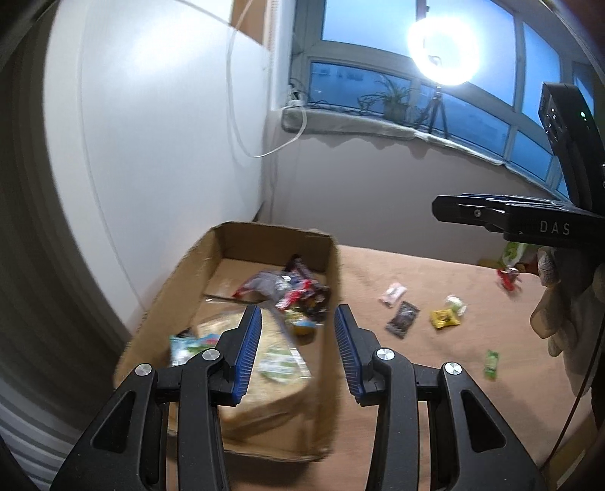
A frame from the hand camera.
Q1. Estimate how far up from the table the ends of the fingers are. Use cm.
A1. 11.7

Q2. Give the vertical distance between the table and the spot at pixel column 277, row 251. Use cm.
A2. 2.5

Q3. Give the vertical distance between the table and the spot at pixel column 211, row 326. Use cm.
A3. 3.3

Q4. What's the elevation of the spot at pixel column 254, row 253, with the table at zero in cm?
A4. 1.6

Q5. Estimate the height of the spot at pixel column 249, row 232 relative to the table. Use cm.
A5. 4.9

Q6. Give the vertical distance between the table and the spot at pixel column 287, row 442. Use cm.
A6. 0.0

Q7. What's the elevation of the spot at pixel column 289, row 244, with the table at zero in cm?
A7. 3.9

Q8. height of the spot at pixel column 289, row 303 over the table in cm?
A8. 3.6

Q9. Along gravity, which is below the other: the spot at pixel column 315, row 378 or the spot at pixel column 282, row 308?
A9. spot at pixel column 315, row 378

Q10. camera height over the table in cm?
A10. 22.4

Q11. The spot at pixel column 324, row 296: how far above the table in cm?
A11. 3.0

